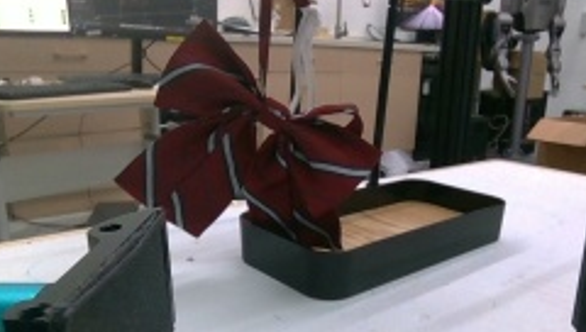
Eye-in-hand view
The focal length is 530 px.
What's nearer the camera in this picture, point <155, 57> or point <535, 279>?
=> point <535, 279>
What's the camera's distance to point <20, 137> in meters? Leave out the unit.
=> 2.44
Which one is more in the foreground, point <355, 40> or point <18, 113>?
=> point <18, 113>
